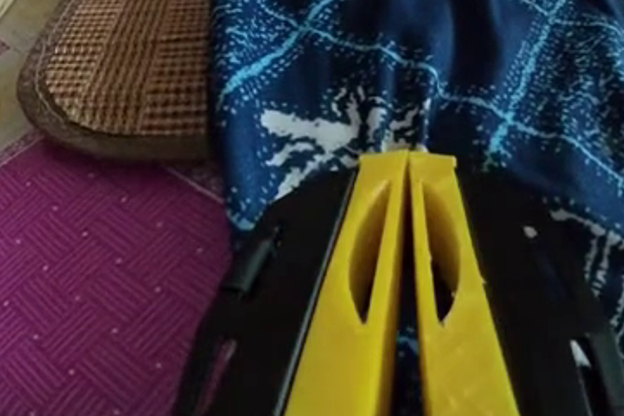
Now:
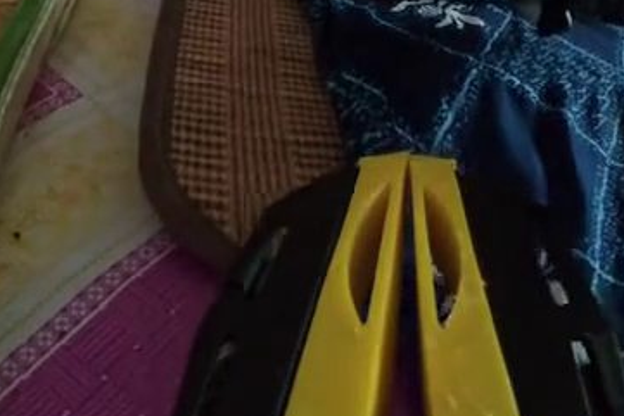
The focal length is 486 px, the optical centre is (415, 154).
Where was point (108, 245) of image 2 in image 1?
out of view
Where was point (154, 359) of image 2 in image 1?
[0, 229]
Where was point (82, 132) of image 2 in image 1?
[1, 71]
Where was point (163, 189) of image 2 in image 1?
[32, 87]
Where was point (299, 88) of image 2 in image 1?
[189, 2]
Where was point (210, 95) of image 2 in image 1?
[101, 20]
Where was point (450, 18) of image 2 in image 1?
out of view
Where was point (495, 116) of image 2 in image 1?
out of view
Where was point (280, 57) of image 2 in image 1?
out of view
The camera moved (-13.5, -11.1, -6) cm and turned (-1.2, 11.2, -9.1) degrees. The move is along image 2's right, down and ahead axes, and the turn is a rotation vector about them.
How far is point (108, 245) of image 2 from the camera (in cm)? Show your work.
Same point in image 1: out of view, so can't triangulate
Depth ≈ 24.8 cm
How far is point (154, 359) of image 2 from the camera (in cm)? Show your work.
Same point in image 1: (0, 229)
Lens distortion: too large to triangulate
Depth ≈ 22.3 cm
